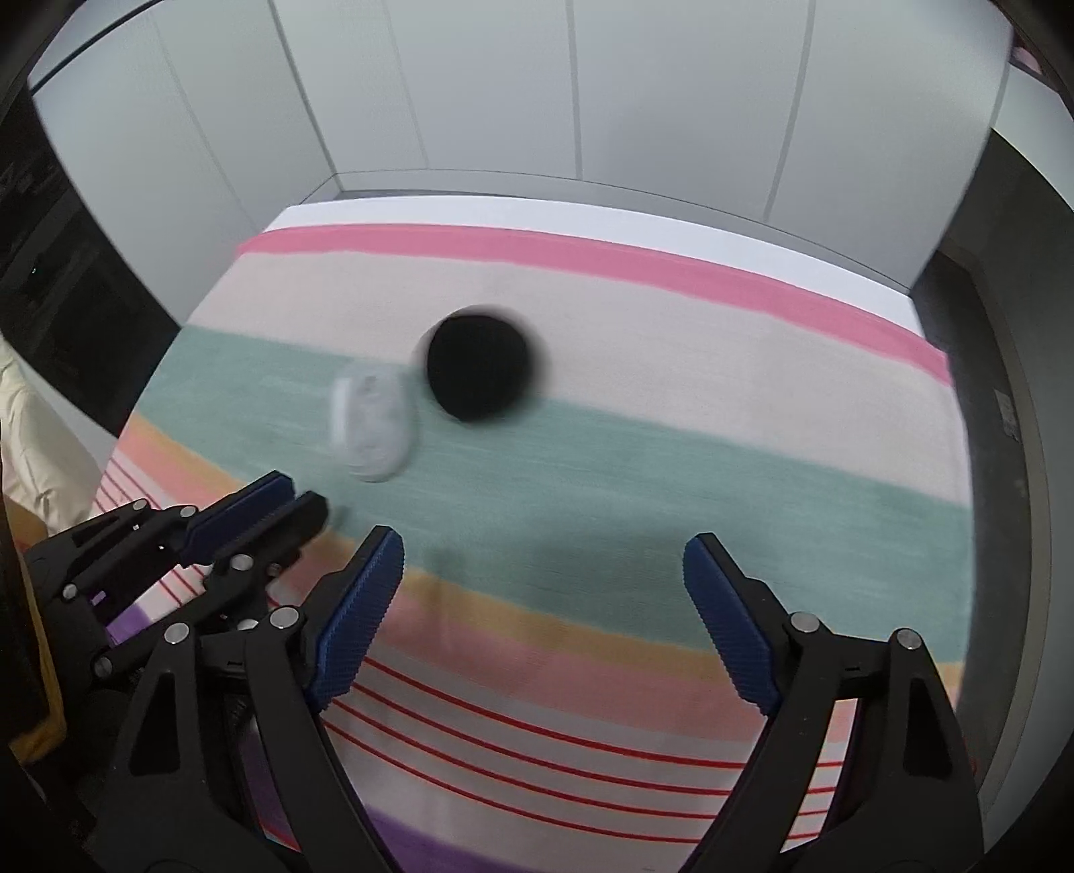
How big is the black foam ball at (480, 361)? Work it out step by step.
Physical size: about 4.6 cm
Endpoints: (429, 387), (525, 339)
Size in pixels = sqrt((525 - 429)^2 + (387 - 339)^2) = 107 px
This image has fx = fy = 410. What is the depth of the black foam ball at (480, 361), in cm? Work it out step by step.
Distance = focal length * physical size / size in pixels = 410 * 4.6 / 107 = 17.6 cm
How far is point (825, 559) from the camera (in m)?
0.13
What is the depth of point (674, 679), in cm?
11.6
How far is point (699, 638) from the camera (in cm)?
12.2
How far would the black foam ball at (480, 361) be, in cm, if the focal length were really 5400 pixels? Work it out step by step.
Distance = focal length * physical size / size in pixels = 5400 * 4.6 / 107 = 232.1 cm
